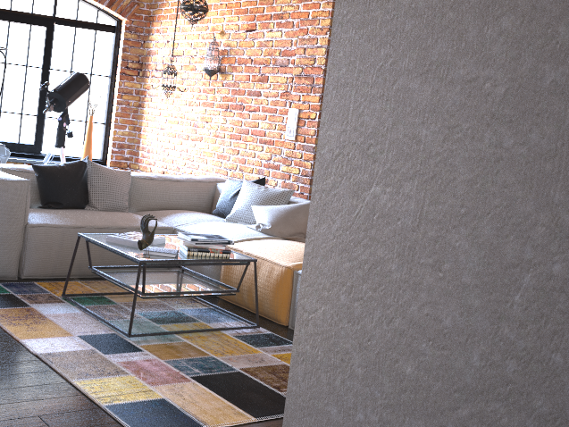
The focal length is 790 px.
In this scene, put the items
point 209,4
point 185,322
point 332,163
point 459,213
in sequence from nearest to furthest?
1. point 459,213
2. point 332,163
3. point 185,322
4. point 209,4

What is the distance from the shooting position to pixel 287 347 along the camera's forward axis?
169 inches

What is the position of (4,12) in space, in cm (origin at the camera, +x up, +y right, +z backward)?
(212, -295, -809)

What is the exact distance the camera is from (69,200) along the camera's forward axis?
565 cm

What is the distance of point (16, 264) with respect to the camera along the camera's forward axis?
16.4 ft

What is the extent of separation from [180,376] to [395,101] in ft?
9.80

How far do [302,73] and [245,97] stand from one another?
772 millimetres

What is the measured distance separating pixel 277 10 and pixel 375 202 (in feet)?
20.1

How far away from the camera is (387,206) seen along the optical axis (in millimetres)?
764

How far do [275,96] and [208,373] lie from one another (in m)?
3.47

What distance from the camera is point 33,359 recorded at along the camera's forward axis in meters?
3.55

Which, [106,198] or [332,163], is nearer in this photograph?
[332,163]

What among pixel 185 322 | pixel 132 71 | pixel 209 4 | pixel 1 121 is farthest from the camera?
pixel 1 121

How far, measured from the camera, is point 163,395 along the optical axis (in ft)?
10.8

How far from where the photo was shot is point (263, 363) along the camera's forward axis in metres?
3.94

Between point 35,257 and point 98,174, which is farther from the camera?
point 98,174

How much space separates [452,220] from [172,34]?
7.61 metres

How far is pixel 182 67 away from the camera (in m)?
7.82

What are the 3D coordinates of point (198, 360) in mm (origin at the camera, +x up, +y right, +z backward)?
(-705, -414, -3838)

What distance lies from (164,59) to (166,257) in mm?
4328

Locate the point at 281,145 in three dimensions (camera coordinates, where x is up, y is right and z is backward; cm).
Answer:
(57, -2, -657)

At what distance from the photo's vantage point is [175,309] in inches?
187

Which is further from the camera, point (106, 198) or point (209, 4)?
point (209, 4)
